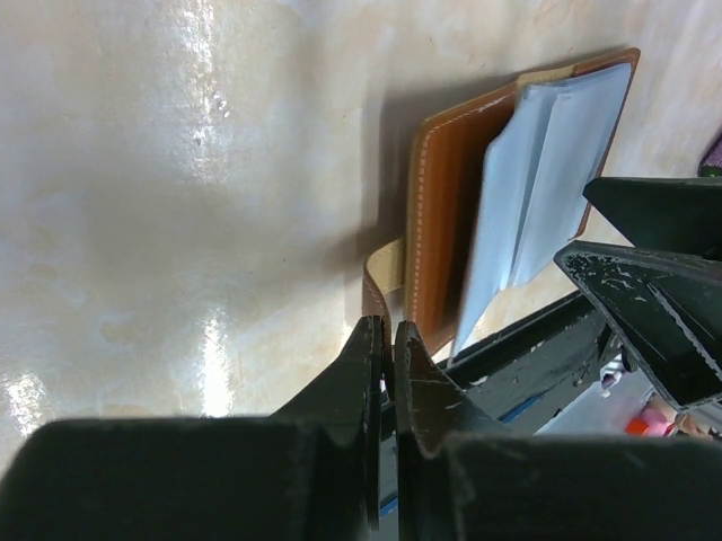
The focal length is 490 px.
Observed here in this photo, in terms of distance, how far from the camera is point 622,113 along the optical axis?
9.45 inches

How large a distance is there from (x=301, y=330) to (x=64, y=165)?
9.0 centimetres

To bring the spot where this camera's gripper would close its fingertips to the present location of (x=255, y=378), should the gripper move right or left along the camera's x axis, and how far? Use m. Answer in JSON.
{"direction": "left", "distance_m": 0.043}

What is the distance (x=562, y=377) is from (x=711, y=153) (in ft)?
0.73

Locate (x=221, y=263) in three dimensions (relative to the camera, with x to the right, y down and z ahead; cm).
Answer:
(-3.8, -0.2, 13.6)

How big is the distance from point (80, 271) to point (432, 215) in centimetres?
10.4

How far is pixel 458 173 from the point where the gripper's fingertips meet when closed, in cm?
6.1

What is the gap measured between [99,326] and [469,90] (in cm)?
13.6

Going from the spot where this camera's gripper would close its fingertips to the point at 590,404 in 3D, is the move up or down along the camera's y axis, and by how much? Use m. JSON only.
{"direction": "down", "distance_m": 0.125}

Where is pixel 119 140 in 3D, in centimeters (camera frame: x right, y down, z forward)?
(-5.1, -2.8, 10.5)

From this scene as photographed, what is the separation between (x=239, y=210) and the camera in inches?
5.19

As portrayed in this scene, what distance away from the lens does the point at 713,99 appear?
339 mm

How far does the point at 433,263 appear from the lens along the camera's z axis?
0.18m

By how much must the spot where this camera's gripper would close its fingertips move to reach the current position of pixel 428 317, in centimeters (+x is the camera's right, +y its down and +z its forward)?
(1.9, -0.1, 4.5)

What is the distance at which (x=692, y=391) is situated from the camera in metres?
0.19

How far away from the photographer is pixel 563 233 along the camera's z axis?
9.81 inches

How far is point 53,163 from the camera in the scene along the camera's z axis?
99 millimetres

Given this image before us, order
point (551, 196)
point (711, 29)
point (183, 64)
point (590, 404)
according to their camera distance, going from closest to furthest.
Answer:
point (183, 64)
point (551, 196)
point (711, 29)
point (590, 404)

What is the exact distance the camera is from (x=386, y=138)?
0.15m

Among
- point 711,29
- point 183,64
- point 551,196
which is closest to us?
point 183,64

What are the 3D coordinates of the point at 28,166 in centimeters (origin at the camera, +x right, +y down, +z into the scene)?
(-6.4, -2.0, 9.7)

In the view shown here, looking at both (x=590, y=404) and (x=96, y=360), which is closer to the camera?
(x=96, y=360)

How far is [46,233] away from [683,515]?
11.7 centimetres

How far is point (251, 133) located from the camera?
0.12 m

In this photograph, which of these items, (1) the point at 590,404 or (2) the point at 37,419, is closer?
(2) the point at 37,419

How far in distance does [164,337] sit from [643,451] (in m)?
0.13

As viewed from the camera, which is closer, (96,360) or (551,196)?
(96,360)
